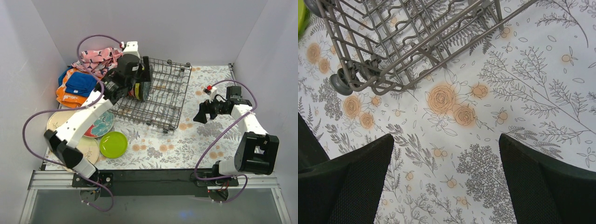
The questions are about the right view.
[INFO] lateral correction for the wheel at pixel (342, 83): Left
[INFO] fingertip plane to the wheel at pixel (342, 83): 2.9in
